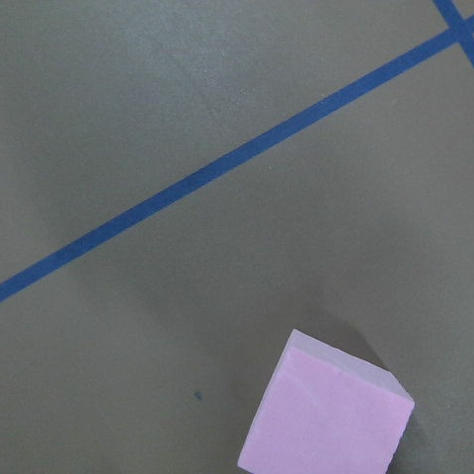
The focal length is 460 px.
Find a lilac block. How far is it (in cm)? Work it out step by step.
Position in the image: (333, 414)
Opposite edges: (264, 397), (393, 454)
Apparent size = √((393 − 264)² + (454 − 397)²) = 141 px
True size ≈ 6.4 cm
Distance = focal length × true size ÷ apparent size = 460 × 6.4 ÷ 141 = 20.9 cm
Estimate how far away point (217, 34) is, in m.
0.287
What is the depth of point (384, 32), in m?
0.283
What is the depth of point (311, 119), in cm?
28.2
